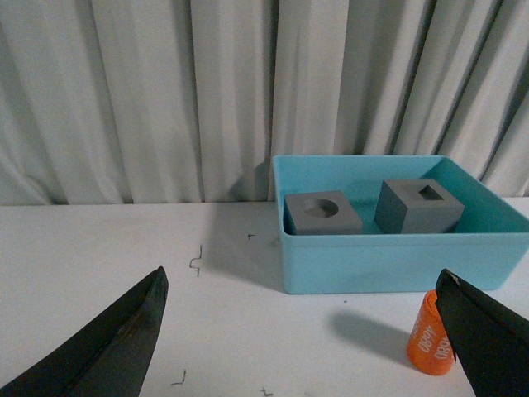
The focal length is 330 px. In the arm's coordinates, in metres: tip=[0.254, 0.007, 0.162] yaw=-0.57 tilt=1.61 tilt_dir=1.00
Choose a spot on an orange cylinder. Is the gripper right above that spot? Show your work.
Orange cylinder: pixel (429, 337)
Where the gripper would land: below the image
Error right in the image: about 0.161 m
Error up in the image: about 0.144 m
Image right, in the arm's axes = (cos(yaw), sin(yaw)) = (cos(-0.57), sin(-0.57)) = (0.842, -0.540)
Image up, in the arm's axes = (-sin(yaw), cos(yaw)) = (0.540, 0.842)
Move = error right * image right + error up * image up = 0.161 * (0.842, -0.540) + 0.144 * (0.540, 0.842) = (0.213, 0.034) m
Target = tip + move = (0.254, 0.007) + (0.213, 0.034) = (0.467, 0.041) m
Distance to move = sqrt(0.213^2 + 0.034^2) = 0.216 m
Lined up (within 0.02 m)? 0.216 >= 0.02, so no
